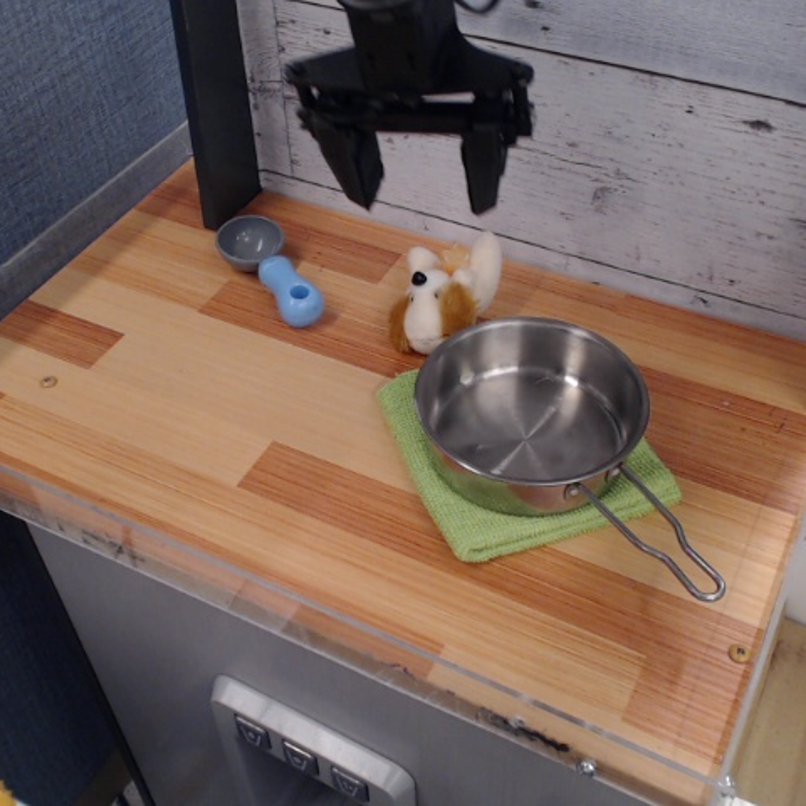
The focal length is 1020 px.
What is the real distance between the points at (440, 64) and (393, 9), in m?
0.048
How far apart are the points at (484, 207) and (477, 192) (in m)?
0.010
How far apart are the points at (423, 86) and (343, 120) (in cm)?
4.4
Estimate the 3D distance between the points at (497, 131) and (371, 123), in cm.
5.6
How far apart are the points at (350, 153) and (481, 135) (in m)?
0.060
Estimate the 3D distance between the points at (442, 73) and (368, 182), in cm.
7.1
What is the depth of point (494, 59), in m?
0.402
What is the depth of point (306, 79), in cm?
41.6
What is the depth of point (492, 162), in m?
0.416
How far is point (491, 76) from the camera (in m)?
0.397
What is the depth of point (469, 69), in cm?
40.1
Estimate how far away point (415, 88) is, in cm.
39.8
